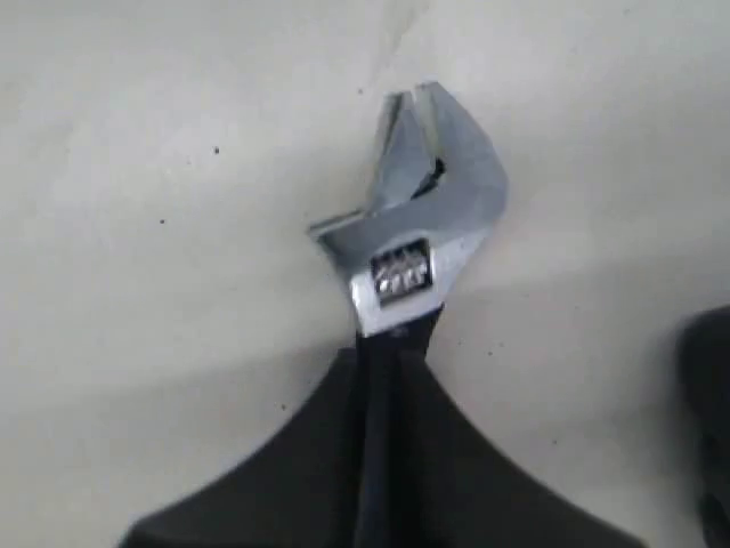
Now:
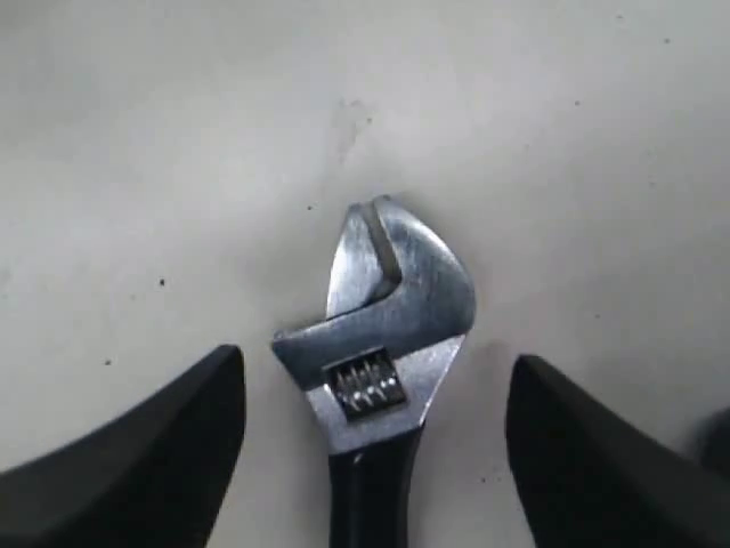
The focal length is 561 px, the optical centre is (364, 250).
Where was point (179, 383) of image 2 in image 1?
on the gripper
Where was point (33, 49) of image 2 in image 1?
out of view
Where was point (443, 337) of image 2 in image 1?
[476, 226]
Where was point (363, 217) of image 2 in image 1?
[413, 105]
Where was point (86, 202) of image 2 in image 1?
[138, 71]
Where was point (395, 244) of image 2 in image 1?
[443, 135]
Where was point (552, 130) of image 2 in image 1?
[600, 43]
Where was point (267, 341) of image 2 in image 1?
[304, 225]
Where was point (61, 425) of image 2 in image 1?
[100, 286]
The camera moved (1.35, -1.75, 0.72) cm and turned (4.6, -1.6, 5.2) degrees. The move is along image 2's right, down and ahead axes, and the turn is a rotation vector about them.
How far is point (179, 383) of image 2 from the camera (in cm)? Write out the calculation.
Match in image 1: it moves with the camera, so can't triangulate
Depth: about 9.7 cm
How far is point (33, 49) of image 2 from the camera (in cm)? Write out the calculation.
Match in image 1: out of view, so can't triangulate
Depth: about 14.8 cm
